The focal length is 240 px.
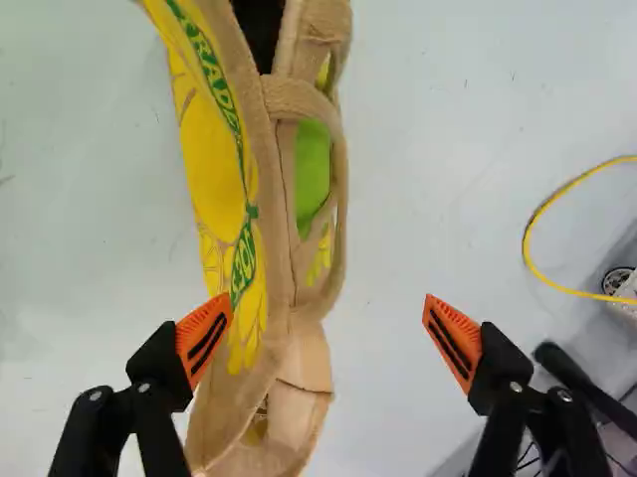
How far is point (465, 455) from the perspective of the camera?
72.0 centimetres

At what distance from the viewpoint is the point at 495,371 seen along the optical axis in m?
0.110

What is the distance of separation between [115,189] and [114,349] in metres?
0.300

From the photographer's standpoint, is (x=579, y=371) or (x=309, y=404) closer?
(x=309, y=404)

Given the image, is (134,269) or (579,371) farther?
(579,371)

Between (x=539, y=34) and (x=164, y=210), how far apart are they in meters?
0.710

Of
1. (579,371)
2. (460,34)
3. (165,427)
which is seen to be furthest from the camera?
(579,371)

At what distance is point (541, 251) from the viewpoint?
0.532m

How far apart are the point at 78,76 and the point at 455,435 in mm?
1127

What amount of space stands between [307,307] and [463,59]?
482 millimetres

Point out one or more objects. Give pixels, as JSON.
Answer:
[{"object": "bag", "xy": [211, 165]}]

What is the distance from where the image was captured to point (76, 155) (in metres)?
0.343

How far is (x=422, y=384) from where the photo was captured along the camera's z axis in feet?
1.943

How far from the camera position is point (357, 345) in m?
0.523

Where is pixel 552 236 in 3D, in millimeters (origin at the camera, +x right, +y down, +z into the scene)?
(509, -25, 524)

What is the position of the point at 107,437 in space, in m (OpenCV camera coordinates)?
(-0.093, 0.081, 0.097)

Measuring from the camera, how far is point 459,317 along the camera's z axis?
14.3cm

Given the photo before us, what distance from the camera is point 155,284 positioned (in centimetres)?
41.6
